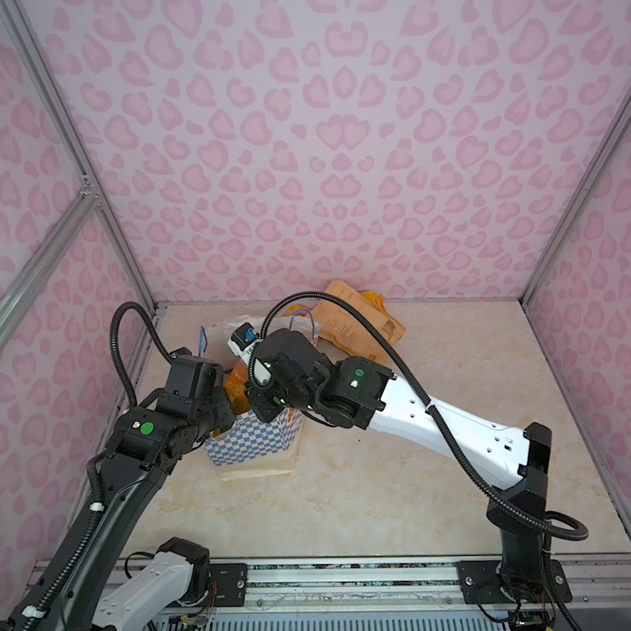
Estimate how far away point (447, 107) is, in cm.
85.1
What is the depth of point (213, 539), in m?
0.800
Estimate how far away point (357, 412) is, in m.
0.484
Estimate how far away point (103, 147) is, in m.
0.891
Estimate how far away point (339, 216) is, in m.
1.046
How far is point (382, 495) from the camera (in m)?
0.859
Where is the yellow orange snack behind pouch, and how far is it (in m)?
(370, 294), 1.178 m
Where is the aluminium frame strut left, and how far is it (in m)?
(82, 206), 0.877 m
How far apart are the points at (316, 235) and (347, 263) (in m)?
0.130
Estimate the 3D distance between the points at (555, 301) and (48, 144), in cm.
132.8
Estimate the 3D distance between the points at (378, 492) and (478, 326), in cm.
60.7
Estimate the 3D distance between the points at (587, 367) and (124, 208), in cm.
125.9
